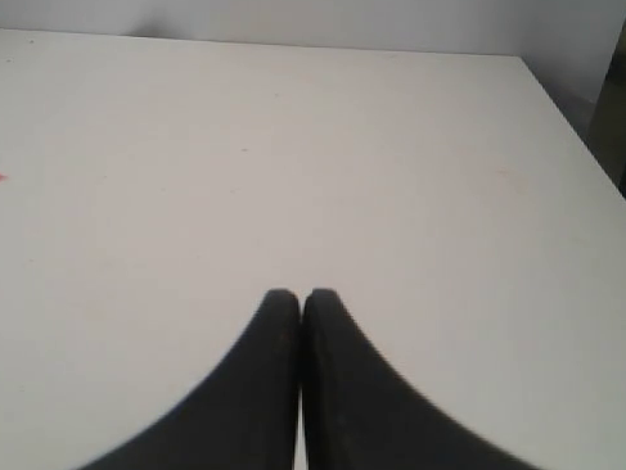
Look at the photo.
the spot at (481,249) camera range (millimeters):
415
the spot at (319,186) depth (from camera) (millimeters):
463
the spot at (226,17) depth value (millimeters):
702
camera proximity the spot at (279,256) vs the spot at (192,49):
spot at (279,256)
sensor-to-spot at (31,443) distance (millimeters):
280
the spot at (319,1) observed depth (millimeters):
689
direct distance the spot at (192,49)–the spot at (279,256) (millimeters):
376
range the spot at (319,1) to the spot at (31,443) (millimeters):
553
